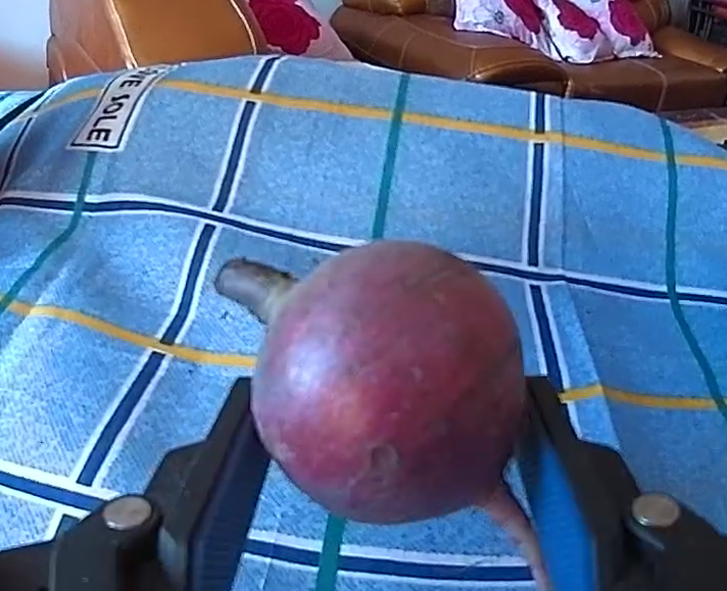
the camera and the large reddish-purple fruit at (390, 384) more than 200 mm apart?
Answer: No
What's the length of the vector from the large reddish-purple fruit at (390, 384) to the surface at (567, 269)?
Answer: 239 mm
Looking at this photo, what's the depth of the surface at (418, 297)?
Answer: 92 mm
What depth would a depth sensor at the camera report for the surface at (0, 470)?
Answer: 176 mm
